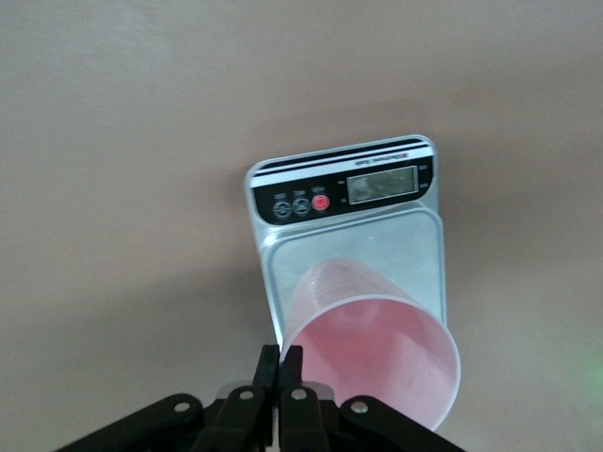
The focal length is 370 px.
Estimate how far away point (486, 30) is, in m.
0.27
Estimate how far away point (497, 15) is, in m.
0.27
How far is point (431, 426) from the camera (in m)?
0.16
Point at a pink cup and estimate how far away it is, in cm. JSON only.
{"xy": [371, 343], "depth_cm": 23.0}
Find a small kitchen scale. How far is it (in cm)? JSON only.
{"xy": [359, 201], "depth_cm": 27.2}
